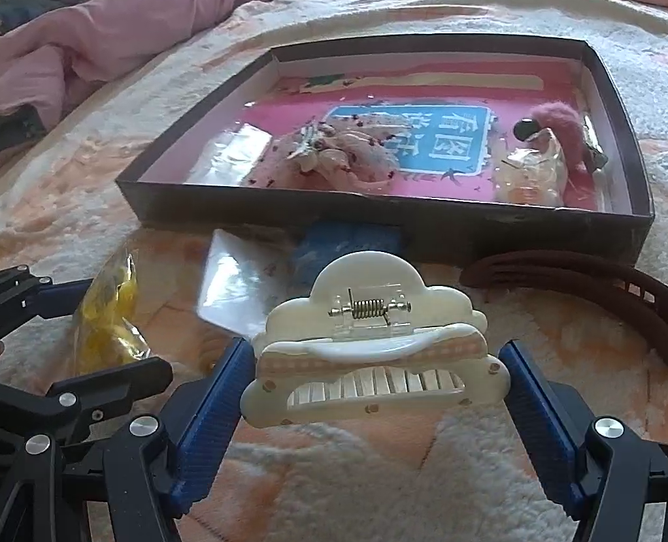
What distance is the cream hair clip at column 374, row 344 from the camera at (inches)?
approx. 3.7 inches
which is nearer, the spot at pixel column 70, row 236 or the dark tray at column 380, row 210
the dark tray at column 380, row 210
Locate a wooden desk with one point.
I can't answer that: there isn't a wooden desk in the photo.
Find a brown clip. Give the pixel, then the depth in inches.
column 596, row 295, 5.4 inches
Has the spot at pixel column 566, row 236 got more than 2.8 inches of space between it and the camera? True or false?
true
